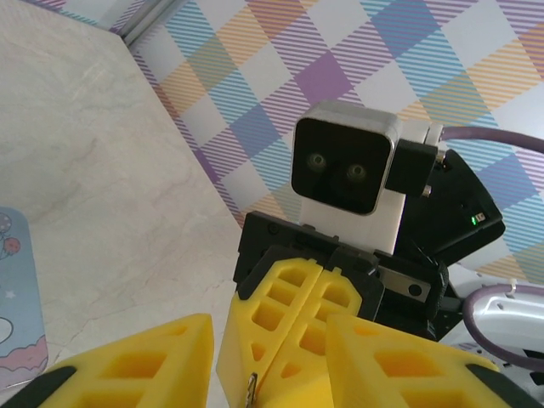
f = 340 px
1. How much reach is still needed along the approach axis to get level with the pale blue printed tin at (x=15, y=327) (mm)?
94 mm
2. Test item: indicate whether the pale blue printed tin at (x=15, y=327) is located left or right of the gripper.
left
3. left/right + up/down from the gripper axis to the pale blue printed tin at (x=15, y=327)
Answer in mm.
168 mm left / 98 mm down
